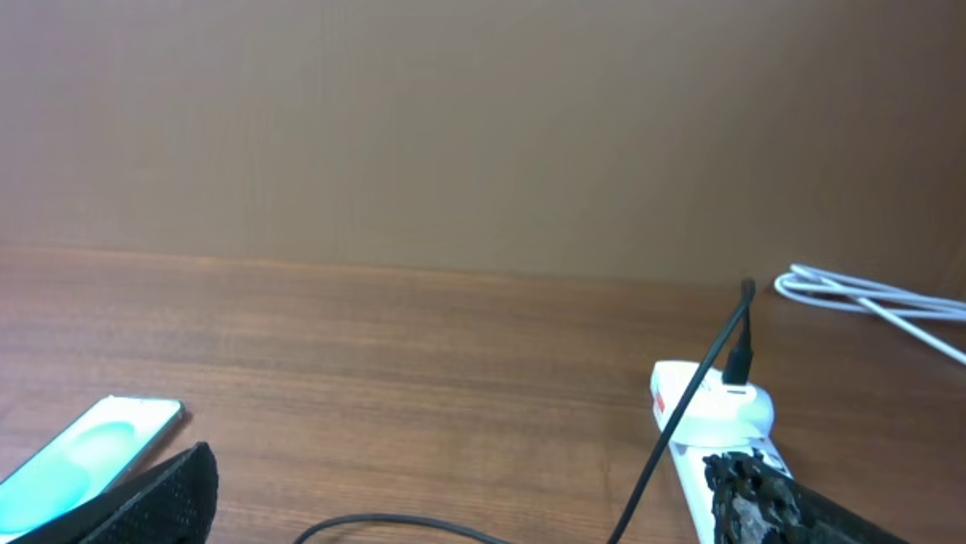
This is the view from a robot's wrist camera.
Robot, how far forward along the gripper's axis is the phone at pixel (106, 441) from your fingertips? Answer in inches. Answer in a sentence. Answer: Looking down the gripper's axis, the fingertips are behind the phone at pixel (106, 441) by 7.9 in.
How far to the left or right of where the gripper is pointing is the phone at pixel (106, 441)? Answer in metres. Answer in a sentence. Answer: Measured sideways from the fingers, the position of the phone at pixel (106, 441) is 0.249 m to the left.
